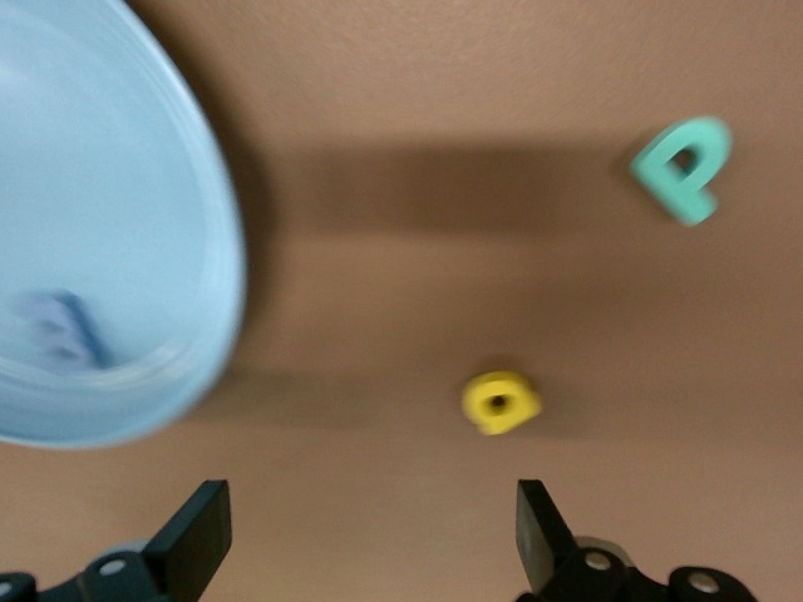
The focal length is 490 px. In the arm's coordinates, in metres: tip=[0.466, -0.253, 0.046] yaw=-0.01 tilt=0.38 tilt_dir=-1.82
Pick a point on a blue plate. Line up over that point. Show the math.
Blue plate: pixel (123, 272)
Spot straight below the gripper: (392, 394)
Error right in the picture ~ -0.104 m
Error up in the picture ~ 0.058 m
Picture right, in the arm's axes = (cos(yaw), sin(yaw)) = (cos(-0.01), sin(-0.01)) = (1.000, -0.010)
Picture up, in the arm's axes = (-sin(yaw), cos(yaw)) = (0.010, 1.000)
Move = error right * picture right + error up * picture up = -0.104 * (1.000, -0.010) + 0.058 * (0.010, 1.000) = (-0.103, 0.059) m
Goal = tip + move = (0.466, -0.253) + (-0.103, 0.059) = (0.363, -0.194) m
Length of the move = sqrt((-0.103)**2 + 0.059**2) = 0.119 m
Lined up already (within 0.02 m)? 0.119 >= 0.02, so no
